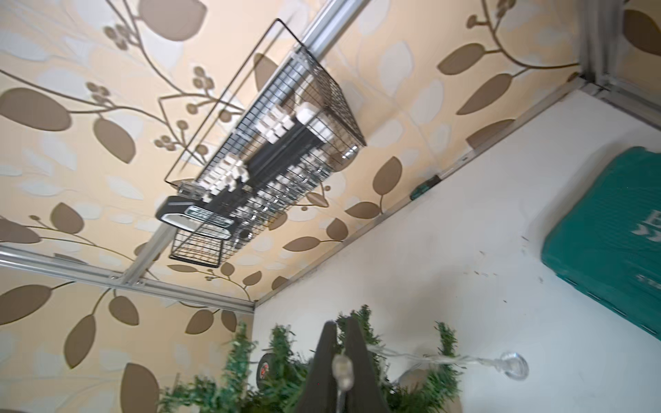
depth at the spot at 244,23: 340 millimetres
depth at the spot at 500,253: 422 millimetres
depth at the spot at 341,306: 624 millimetres
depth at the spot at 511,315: 377 millimetres
